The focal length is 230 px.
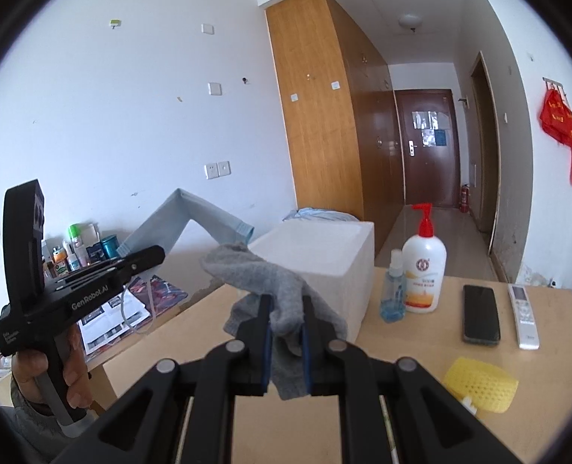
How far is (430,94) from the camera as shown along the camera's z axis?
8.921ft

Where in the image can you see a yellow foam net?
(480, 385)

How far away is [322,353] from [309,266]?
0.638ft

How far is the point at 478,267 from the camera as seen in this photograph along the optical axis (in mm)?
1540

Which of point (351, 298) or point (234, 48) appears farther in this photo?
point (234, 48)

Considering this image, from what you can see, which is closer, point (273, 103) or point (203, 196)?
point (203, 196)

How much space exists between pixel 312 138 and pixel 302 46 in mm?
809

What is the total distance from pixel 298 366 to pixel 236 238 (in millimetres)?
142

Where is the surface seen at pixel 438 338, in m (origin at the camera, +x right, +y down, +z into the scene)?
(0.250, 0.170, 0.284)

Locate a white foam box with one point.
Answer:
(322, 261)

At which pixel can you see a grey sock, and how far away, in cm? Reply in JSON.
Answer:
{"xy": [270, 284], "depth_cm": 11.5}

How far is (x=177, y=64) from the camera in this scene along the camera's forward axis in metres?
0.94

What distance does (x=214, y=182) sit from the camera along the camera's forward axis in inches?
50.41

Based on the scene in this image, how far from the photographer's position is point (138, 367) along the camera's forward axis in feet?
1.00

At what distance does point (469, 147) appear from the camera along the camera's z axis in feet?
8.22

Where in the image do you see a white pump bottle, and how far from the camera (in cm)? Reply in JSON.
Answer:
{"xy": [423, 265], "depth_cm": 32.2}

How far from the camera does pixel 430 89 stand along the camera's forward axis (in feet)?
8.80

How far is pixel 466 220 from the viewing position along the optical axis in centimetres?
260.9

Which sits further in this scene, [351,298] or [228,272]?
[351,298]

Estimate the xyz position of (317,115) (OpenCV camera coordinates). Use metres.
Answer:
(0.236, -0.890, 1.585)

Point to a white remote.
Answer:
[524, 314]

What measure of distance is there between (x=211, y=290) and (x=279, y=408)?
117.6 centimetres

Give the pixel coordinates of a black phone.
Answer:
[481, 314]
